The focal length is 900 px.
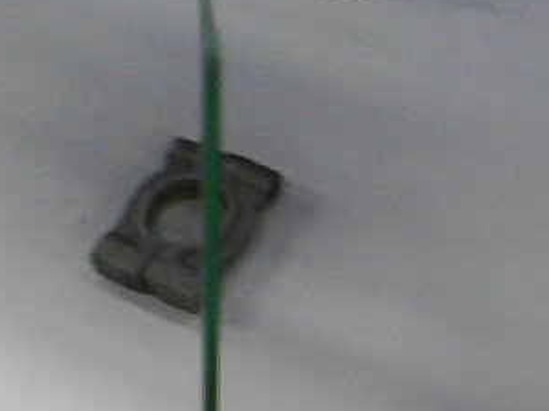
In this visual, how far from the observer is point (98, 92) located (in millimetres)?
322

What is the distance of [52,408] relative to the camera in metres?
0.256

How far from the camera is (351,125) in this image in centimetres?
30.6

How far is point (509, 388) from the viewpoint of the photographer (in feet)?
0.827

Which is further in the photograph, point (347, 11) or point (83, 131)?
point (347, 11)

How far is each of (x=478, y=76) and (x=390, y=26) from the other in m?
0.037

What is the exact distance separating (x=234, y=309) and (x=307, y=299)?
0.022m

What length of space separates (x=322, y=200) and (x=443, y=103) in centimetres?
5.4

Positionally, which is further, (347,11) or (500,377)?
(347,11)

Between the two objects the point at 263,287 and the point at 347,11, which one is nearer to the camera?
the point at 263,287

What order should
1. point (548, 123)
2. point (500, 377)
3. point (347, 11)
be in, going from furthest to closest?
point (347, 11)
point (548, 123)
point (500, 377)

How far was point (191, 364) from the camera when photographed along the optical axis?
26.1cm

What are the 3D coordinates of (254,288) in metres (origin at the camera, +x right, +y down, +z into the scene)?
(-0.006, 0.025, 0.274)

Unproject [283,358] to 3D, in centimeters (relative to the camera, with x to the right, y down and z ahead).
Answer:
(0.3, 4.4, 26.0)

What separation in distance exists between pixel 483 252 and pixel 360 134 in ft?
0.187

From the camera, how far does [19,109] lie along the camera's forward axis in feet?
1.053

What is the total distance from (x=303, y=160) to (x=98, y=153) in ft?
0.231

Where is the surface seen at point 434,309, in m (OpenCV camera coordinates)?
(0.046, 0.030, 0.266)

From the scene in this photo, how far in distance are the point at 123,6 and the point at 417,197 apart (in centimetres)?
13.8

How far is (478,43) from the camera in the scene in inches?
12.62

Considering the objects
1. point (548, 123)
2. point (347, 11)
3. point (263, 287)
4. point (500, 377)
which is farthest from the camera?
point (347, 11)

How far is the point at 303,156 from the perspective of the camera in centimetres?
30.0

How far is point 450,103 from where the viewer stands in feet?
1.008
